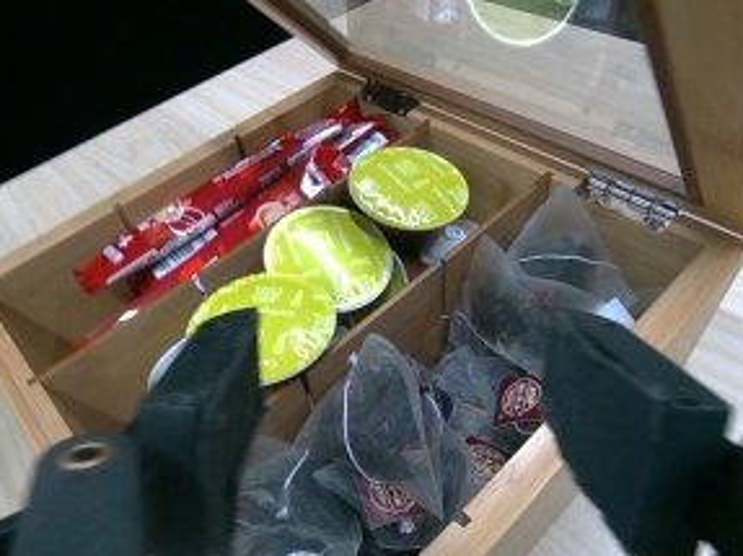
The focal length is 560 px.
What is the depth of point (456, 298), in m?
0.235
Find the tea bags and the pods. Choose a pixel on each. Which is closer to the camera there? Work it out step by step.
Tea bags: pixel (389, 427), depth ≈ 16.8 cm
Pods: pixel (324, 254), depth ≈ 23.0 cm
Compare the depths: 16.8 < 23.0
Closer to the camera: tea bags
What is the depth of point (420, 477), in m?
0.160
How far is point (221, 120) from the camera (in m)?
0.448
